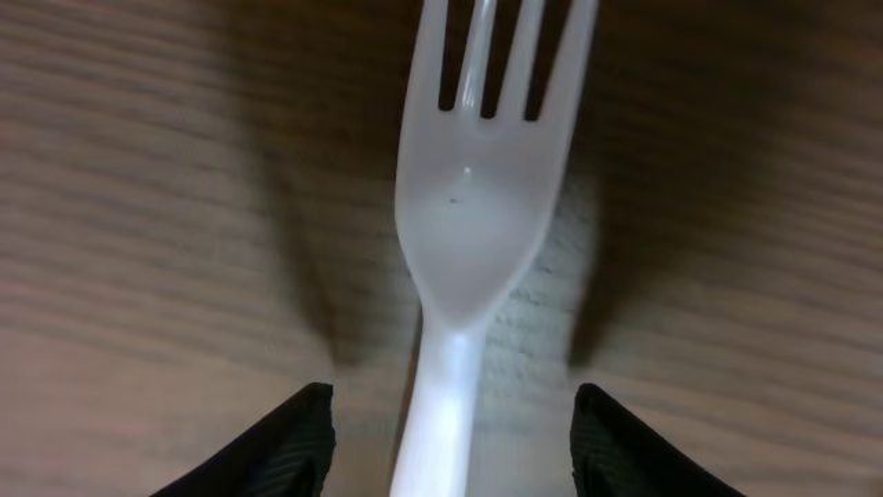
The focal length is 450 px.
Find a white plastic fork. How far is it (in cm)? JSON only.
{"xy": [479, 164], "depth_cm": 6.6}
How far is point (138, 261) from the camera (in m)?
0.089
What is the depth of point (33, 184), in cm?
8.0
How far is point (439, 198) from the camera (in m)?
0.069
